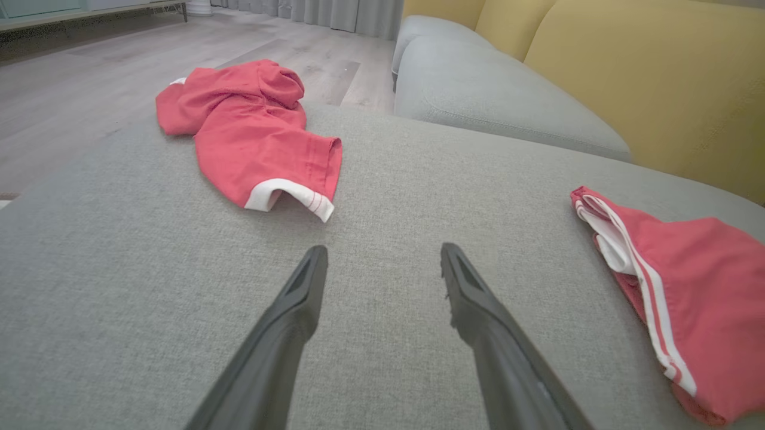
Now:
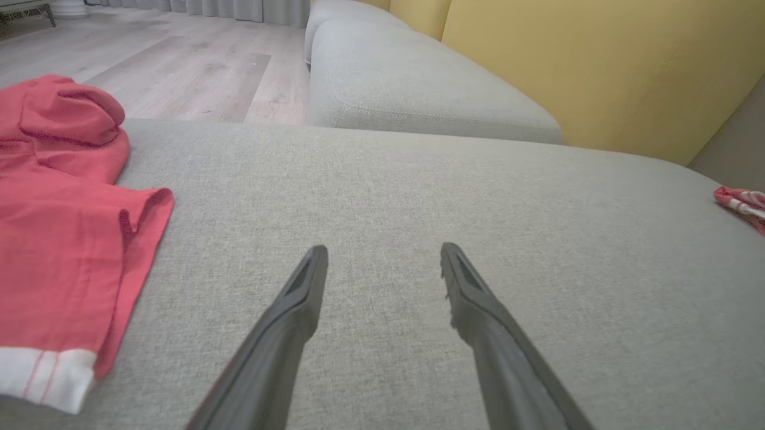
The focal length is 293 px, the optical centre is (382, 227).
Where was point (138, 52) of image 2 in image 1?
[252, 50]
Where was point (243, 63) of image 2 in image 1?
[336, 68]
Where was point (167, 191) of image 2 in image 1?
[339, 140]
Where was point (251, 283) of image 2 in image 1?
[394, 194]
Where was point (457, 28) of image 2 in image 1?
[541, 52]
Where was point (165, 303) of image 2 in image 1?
[349, 193]
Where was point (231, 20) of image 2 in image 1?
[327, 28]
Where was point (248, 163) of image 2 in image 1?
[380, 134]
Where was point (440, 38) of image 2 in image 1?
[522, 59]
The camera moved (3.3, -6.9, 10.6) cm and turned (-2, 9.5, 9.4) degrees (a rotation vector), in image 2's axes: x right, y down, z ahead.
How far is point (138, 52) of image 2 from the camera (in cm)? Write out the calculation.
In image 1: (252, 50)
Lens distortion: too large to triangulate
Depth by eye ≈ 165.0 cm
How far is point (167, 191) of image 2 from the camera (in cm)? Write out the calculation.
In image 1: (339, 140)
Lens distortion: small
With the camera's turn undone = (339, 140) rotated by (2, -9.5, -9.4) degrees = (272, 137)
Disparity in x = 272 − 167 = 105 px
Pixels from centre = 272 − 382 = -110 px
Depth = (focal length × move right − pixels from centre × move ahead) / disparity = (293 × 3.3 − (-110) × 10.6) / 105 = (966.9 − (-1166)) / 105 = 2132.9 / 105 = 20.3 cm
